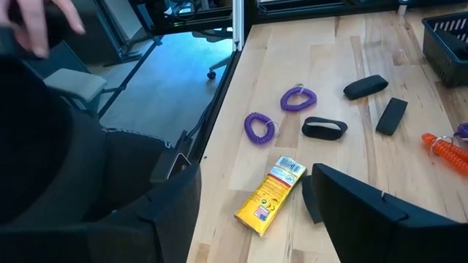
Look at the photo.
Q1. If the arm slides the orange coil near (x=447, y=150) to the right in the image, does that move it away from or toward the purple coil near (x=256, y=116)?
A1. away from

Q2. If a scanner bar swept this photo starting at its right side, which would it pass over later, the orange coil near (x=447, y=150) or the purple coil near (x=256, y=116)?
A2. the purple coil

